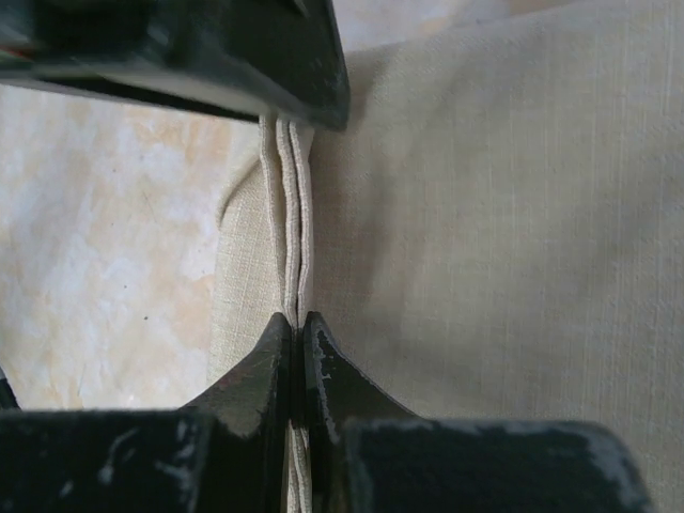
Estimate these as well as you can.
Operator: I'm trying to figure out if the point at (x=556, y=93) or the point at (x=228, y=131) is closer to the camera. Which?
Robot: The point at (x=556, y=93)
Operator: What margin of depth does the point at (x=159, y=146) have over the point at (x=2, y=57)? A rough figure will do.
Robot: 6 inches
Operator: Distance from the point at (x=556, y=93) to the point at (x=228, y=131)? A rough figure will do.
Robot: 5 inches
Operator: Depth to the point at (x=353, y=144), please. A rough figure will do.
Robot: 6 inches
Operator: Tell me the depth offset from the point at (x=292, y=107) to the point at (x=284, y=286). A rough figure will do.
Robot: 2 inches
